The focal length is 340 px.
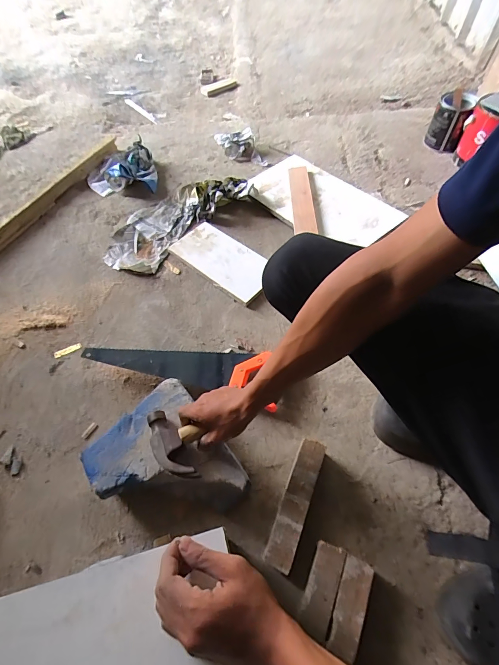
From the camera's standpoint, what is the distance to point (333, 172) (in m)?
1.045

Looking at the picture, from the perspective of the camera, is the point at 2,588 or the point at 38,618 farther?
the point at 2,588

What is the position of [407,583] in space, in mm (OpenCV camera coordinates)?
(235, 374, 502)

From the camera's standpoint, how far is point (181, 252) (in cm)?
85.9

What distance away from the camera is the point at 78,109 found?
134.5cm

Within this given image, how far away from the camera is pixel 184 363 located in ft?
2.235

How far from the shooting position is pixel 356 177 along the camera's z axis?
103.0 cm

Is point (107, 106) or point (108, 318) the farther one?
point (107, 106)

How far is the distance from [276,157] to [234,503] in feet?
3.323

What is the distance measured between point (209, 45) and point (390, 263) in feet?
6.540

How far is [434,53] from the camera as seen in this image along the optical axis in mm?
1591

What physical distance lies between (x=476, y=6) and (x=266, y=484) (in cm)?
219.0

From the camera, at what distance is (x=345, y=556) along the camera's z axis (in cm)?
49.1

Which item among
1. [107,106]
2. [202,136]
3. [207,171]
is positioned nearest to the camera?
[207,171]

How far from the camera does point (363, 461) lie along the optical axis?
0.600m

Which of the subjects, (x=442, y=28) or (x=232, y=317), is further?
(x=442, y=28)

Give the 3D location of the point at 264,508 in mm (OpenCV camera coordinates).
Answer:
(25, 295, 566)

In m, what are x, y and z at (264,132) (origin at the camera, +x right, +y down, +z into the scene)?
(0.052, -0.704, 1.184)

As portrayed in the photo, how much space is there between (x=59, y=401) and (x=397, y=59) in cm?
197.5

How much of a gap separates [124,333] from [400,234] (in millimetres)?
621

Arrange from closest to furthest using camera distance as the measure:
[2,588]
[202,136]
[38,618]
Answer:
[38,618], [2,588], [202,136]

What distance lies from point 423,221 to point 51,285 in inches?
33.71

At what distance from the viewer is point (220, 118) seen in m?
1.297
